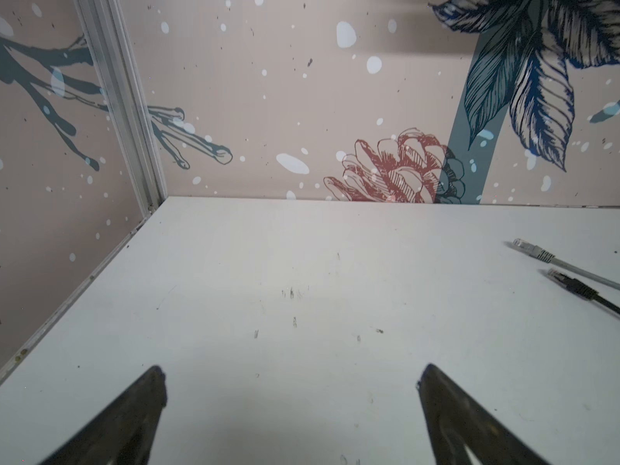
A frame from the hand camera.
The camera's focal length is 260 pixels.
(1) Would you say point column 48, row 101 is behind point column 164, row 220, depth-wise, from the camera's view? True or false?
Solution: False
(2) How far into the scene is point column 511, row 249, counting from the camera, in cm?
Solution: 38.8 centimeters
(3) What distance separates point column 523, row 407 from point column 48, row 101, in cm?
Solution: 56.0 centimeters
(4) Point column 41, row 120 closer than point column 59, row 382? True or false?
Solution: False
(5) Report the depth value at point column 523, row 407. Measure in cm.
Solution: 22.0 centimeters
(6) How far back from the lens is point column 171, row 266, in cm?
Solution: 32.0 centimeters
